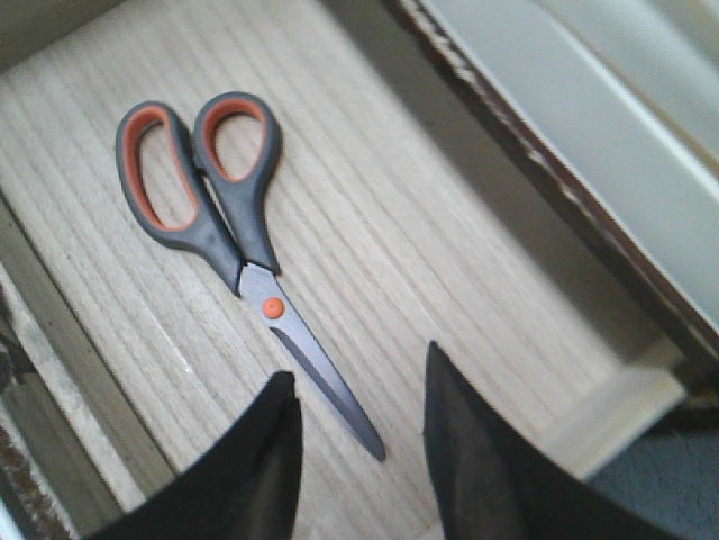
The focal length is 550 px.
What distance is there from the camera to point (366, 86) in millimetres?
279

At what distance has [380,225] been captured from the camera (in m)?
0.261

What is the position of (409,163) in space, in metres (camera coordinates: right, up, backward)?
(0.026, 0.045, -0.268)

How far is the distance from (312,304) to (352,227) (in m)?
0.041

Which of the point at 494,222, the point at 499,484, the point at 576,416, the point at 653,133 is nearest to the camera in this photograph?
the point at 499,484

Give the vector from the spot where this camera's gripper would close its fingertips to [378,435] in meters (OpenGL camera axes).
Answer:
(0.006, -0.044, -0.118)

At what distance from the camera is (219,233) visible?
0.253m

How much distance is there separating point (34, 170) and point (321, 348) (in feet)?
0.538

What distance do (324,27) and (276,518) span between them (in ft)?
0.841

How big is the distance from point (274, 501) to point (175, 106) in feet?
0.782

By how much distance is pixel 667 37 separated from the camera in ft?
0.495

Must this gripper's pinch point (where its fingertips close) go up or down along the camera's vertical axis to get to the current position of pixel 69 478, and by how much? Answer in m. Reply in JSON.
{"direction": "down", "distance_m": 0.041}

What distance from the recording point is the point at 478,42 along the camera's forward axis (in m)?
0.207

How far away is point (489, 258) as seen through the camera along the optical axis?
256mm

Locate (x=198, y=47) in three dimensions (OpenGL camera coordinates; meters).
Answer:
(-0.081, 0.108, -0.287)

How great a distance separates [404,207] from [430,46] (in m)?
0.072

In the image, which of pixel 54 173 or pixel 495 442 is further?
pixel 54 173

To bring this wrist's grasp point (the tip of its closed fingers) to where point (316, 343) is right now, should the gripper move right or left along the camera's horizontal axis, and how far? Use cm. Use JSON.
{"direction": "left", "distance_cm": 2.1}

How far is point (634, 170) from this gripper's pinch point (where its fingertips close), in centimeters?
11.8

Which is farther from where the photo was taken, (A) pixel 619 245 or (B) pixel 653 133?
(A) pixel 619 245

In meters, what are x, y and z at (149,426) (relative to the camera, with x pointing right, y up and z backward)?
(-0.087, -0.072, -0.236)

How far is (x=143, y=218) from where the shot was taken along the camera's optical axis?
25.4 centimetres

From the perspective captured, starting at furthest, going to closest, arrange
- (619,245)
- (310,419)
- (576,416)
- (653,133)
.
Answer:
(310,419), (576,416), (619,245), (653,133)

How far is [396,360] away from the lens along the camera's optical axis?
24.5 centimetres

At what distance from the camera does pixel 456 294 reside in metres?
0.252

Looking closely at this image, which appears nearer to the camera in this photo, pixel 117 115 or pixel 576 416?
pixel 576 416

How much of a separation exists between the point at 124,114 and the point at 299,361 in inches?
5.99
